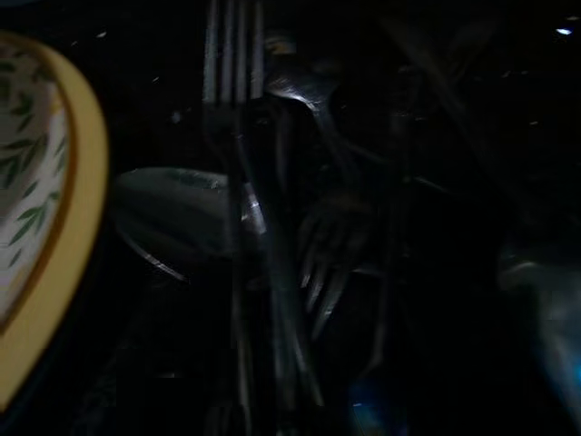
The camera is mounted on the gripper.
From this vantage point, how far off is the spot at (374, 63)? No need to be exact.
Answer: 17 cm
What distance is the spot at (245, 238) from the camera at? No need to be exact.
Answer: 10 cm
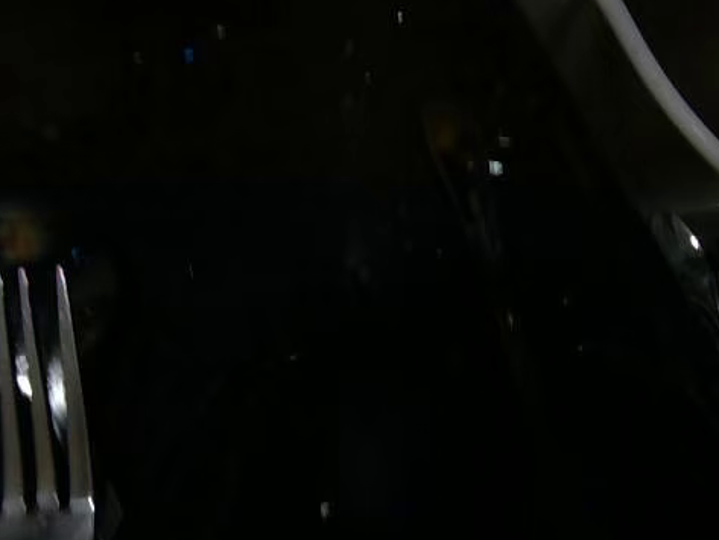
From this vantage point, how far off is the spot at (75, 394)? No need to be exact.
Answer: 13 cm
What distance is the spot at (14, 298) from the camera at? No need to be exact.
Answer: 15 cm
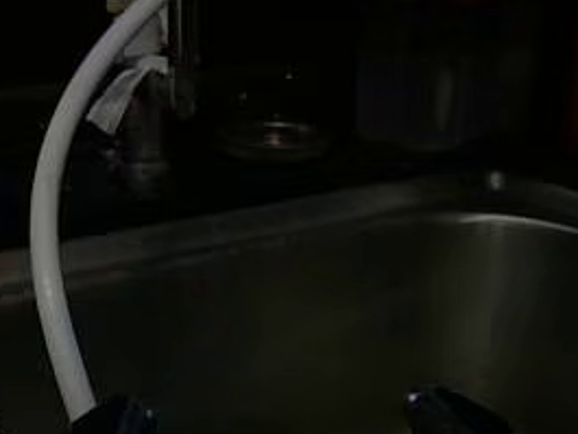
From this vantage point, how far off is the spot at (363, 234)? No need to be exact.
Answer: 60 cm
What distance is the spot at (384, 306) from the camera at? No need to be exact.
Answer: 62 cm
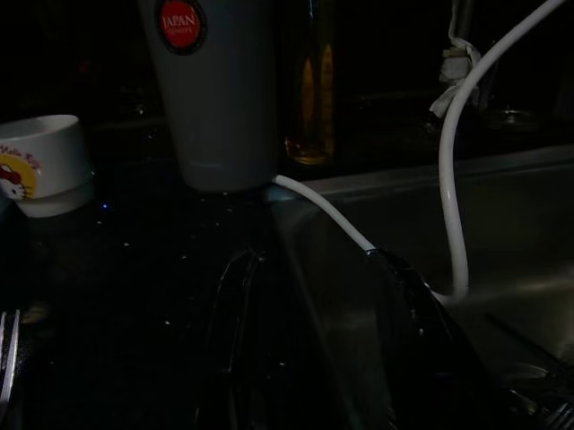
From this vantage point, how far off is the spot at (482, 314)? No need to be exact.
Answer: 52 cm
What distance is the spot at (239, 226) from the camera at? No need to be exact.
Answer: 34 cm
